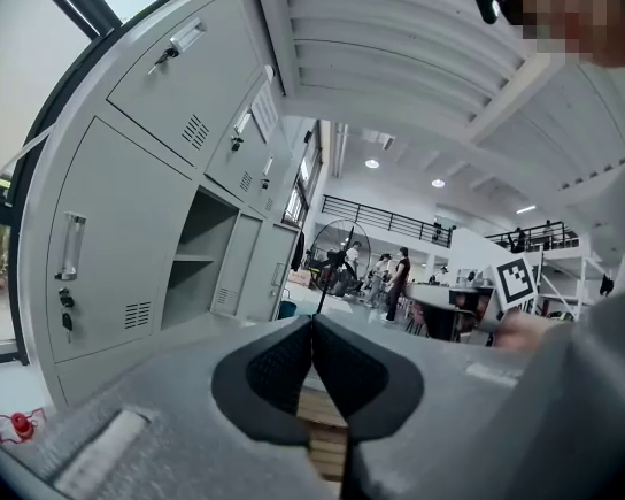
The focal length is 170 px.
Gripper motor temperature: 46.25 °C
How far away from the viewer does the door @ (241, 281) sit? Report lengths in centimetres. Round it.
around 65 centimeters

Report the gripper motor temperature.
46.25 °C

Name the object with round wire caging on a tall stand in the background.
A standing fan

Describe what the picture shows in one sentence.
A wide-angle view past a gripper's dark jaws shows grey metal lockers on the left and a large, bright indoor space with several people, a fan and a railed upper level in the background.

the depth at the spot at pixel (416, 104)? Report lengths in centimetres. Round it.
around 114 centimeters

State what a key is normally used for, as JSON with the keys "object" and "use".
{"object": "key", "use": "locking and unlocking a lock"}

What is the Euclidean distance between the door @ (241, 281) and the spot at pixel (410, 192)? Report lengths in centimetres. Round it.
around 689 centimeters

